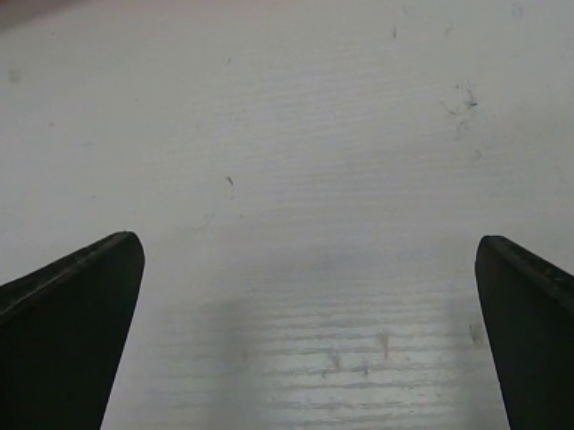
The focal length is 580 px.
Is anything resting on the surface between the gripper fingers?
No, just bare surface with marks
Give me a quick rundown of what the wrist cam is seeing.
The camera is looking at a pale, scuffed surface with small dark marks and faint horizontal lines. Two dark gripper fingers come in from the lower left and lower right. There's a reddish blur along the top edge, and I can't tell what it is.
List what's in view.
Two dark gripper fingers, a whitish marked surface and a reddish blur at the top edge.
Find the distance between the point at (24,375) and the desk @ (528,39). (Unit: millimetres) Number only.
206
